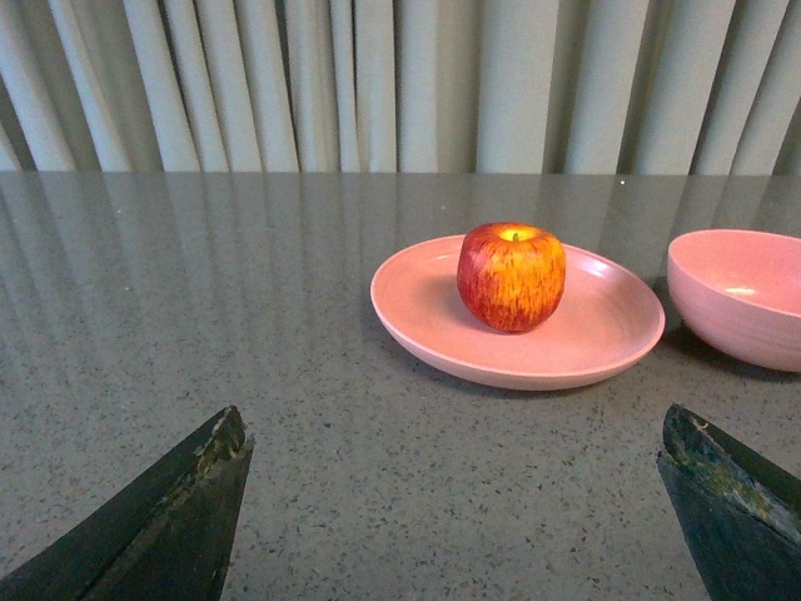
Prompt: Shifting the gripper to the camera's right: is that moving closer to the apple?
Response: yes

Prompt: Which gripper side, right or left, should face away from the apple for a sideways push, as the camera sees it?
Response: left

